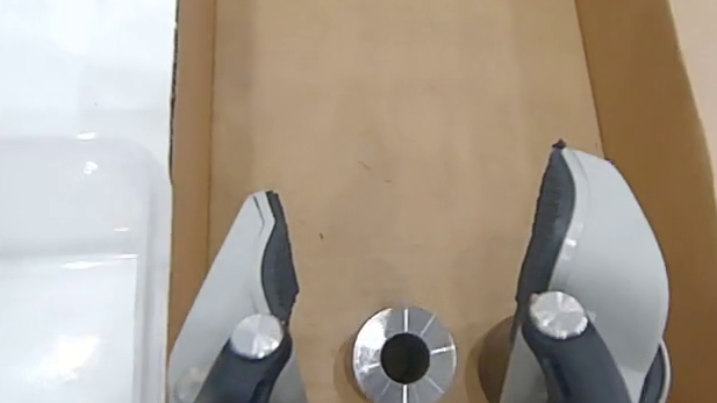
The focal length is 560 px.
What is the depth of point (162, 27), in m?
0.28
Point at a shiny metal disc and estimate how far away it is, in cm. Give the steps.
Location: (404, 355)
Edges: (352, 360), (456, 360)
Size in pixels = 456 - 352 = 104 px
Actual size ~ 3.8 cm
Depth = focal length * actual size / size in pixels = 560 * 3.8 / 104 = 20.5 cm
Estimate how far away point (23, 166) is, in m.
0.24
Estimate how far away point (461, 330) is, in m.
0.26
